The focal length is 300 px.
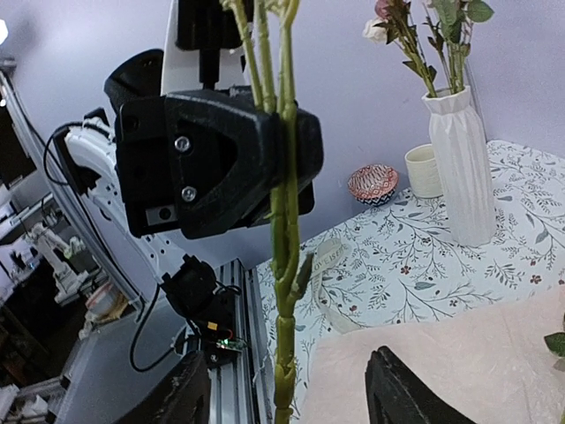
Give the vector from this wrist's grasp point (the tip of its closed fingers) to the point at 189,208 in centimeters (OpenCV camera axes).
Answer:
(-4.1, -5.3, 2.9)

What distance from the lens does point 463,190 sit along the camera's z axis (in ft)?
1.21

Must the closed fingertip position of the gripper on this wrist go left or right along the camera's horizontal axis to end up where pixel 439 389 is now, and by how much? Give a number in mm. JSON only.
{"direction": "right", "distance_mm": 166}

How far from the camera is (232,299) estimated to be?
0.56 meters

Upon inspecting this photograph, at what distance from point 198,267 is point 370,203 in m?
0.38

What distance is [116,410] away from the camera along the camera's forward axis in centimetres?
41.1

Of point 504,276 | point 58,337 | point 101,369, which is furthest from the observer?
point 58,337

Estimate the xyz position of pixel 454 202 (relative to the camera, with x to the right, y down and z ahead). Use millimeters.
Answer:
(251, -12, 394)

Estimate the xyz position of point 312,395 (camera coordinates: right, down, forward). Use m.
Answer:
(0.036, 0.232, 0.328)

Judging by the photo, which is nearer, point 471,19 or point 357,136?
point 471,19

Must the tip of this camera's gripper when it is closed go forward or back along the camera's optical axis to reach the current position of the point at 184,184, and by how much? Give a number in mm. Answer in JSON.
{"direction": "forward", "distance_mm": 30}

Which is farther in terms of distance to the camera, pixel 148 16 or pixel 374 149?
pixel 374 149

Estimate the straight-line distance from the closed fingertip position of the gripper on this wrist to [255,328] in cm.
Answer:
42.6

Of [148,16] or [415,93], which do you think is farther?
[415,93]

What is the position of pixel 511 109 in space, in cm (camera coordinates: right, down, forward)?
(54.0, -23.8, 54.2)

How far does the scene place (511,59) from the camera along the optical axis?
46.2cm

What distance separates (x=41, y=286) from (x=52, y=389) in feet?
11.21

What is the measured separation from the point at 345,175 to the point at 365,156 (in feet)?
0.22

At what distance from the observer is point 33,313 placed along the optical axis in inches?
103.51

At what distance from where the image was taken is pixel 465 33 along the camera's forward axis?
284 millimetres

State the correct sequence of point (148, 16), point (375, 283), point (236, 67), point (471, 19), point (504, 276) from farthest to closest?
point (148, 16)
point (375, 283)
point (504, 276)
point (471, 19)
point (236, 67)

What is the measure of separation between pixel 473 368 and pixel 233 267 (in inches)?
21.51

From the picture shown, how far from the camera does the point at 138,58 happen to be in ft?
0.60

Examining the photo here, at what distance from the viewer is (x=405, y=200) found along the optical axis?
619mm

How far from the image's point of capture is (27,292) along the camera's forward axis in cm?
264.3

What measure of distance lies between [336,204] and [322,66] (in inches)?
12.91

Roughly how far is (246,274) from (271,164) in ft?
1.98
